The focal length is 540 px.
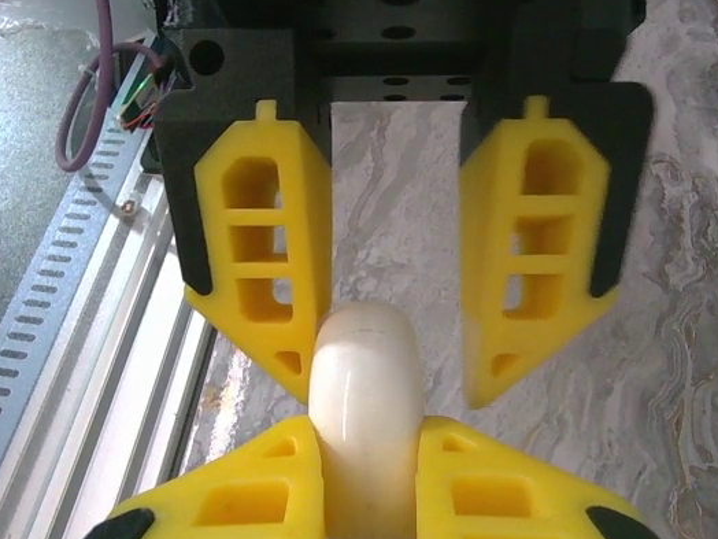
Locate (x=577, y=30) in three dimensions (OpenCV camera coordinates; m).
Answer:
(0.037, -0.040, 0.087)

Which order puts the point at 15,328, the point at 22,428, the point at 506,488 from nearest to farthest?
the point at 506,488
the point at 22,428
the point at 15,328

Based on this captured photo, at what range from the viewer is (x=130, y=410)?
0.303 m

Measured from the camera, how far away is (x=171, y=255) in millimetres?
348

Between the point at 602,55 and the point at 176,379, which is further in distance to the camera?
the point at 176,379

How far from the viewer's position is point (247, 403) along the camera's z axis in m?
0.302

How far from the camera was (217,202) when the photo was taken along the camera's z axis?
0.320ft

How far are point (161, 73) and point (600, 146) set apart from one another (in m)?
0.397

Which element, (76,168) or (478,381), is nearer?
(478,381)

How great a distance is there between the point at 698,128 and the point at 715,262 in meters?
0.110

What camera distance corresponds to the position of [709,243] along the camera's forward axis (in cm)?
33.1

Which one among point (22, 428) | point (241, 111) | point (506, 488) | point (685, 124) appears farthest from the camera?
point (685, 124)

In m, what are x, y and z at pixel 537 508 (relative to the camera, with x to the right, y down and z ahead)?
(0.023, 0.030, 0.068)

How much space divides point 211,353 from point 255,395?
3.8cm

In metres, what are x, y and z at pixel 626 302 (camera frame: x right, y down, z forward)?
(0.160, 0.020, 0.317)

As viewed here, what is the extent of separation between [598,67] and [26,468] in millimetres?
331

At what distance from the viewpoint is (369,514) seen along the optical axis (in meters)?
0.083

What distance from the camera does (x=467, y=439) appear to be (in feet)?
0.272

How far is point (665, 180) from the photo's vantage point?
35.4 cm

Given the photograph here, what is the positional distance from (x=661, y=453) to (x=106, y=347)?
315mm

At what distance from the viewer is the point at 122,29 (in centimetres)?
45.4

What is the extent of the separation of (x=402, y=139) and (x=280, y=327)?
0.981 ft

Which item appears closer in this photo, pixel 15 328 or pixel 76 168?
pixel 15 328
